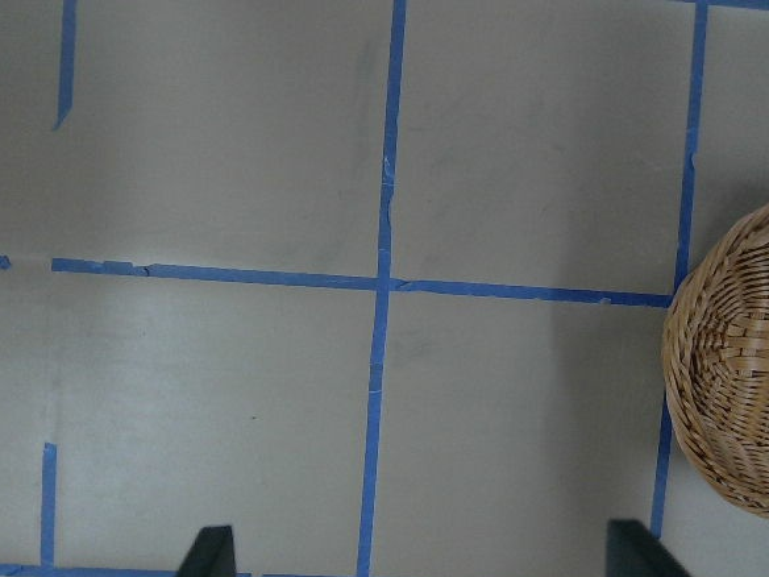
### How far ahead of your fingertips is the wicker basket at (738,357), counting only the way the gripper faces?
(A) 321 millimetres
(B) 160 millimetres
(A)

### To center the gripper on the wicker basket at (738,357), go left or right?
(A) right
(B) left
(A)

